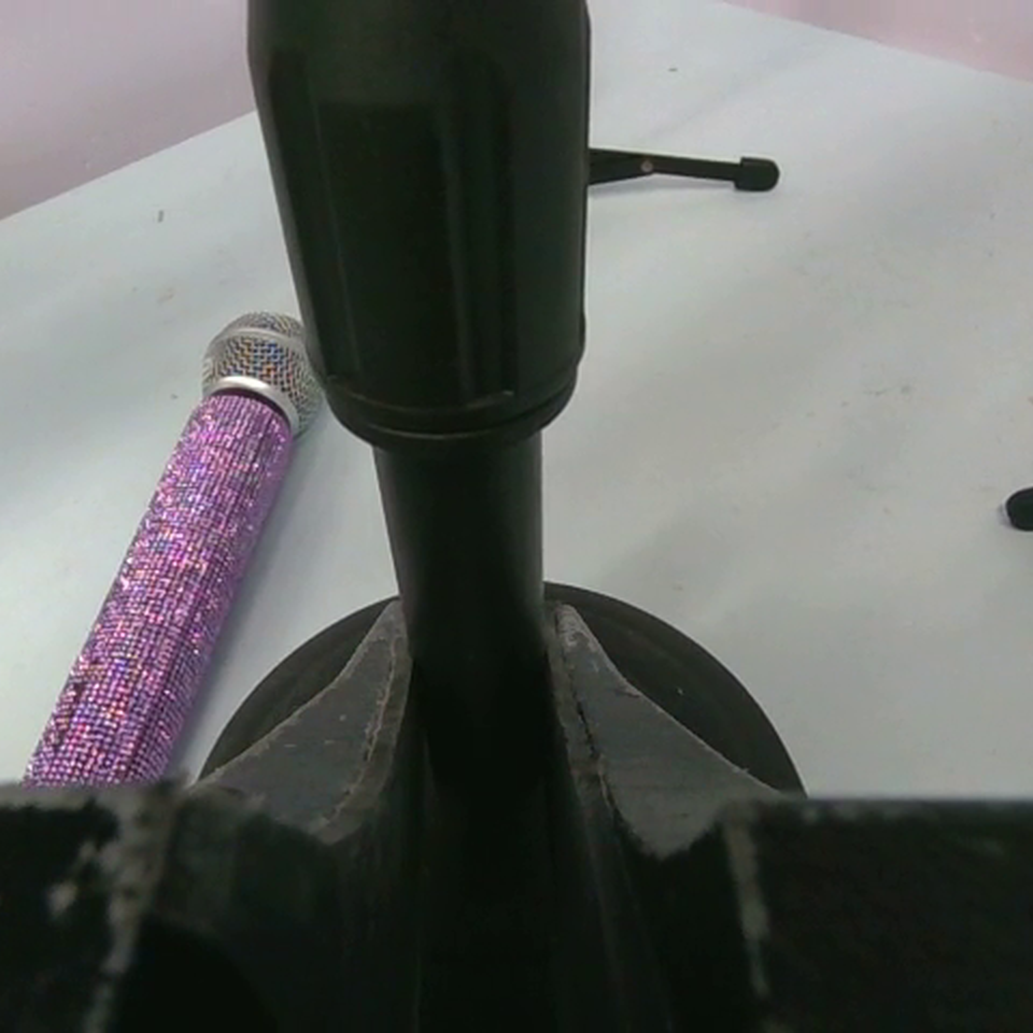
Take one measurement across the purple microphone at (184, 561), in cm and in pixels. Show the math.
Actual size ≈ 3.7 cm
Opposite edges: (134, 540), (237, 584)
Size in pixels = sqrt((237 - 134)^2 + (584 - 540)^2) = 112 px
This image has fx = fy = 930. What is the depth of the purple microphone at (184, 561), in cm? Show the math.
Distance = focal length * actual size / size in pixels = 930 * 3.7 / 112 = 30.7 cm
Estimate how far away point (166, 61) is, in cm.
64.0
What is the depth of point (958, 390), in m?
0.368
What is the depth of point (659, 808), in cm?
7.2
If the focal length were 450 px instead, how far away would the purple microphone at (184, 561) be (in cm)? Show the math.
Distance = focal length * actual size / size in pixels = 450 * 3.7 / 112 = 14.9 cm
